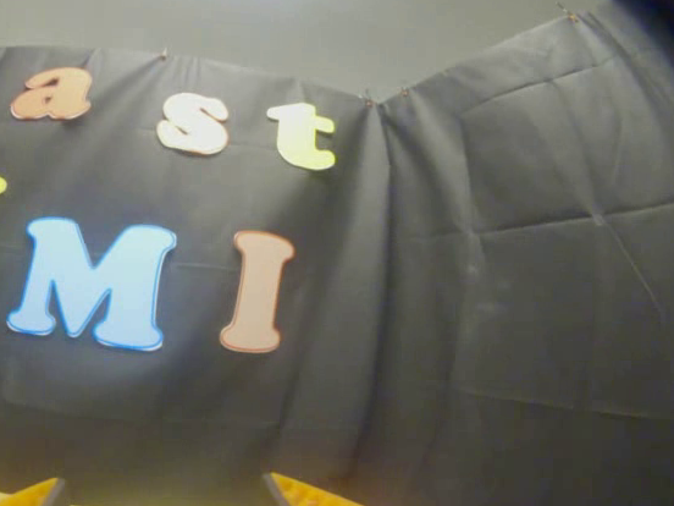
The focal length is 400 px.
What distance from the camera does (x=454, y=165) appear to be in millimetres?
976

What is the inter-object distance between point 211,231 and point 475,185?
648 mm

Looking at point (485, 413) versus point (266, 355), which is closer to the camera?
point (485, 413)

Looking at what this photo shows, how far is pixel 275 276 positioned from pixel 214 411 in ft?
1.136

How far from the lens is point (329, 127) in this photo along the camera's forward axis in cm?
109.0

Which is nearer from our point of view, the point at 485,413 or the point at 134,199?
the point at 485,413

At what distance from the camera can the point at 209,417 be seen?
0.675 metres

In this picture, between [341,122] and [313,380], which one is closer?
[313,380]

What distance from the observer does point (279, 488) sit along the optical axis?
4.99 inches

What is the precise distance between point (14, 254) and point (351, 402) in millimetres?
827

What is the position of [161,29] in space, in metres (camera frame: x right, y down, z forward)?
(-0.908, -1.716, 2.002)

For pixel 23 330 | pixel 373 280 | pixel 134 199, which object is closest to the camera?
pixel 23 330

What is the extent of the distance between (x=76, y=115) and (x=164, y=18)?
1808mm

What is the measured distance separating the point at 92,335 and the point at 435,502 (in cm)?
80.3

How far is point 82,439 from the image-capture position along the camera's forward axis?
21.00 inches

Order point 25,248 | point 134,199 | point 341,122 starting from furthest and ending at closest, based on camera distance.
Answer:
point 341,122 → point 134,199 → point 25,248

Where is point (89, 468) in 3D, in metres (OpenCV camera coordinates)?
(-0.431, 0.474, 0.520)

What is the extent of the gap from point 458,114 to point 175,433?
44.92 inches

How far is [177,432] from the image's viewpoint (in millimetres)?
634

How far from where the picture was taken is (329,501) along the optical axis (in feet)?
0.383

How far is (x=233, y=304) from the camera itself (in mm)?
769

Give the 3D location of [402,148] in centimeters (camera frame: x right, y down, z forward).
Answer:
(22.1, -34.7, 113.5)

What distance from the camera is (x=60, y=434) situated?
0.513 meters
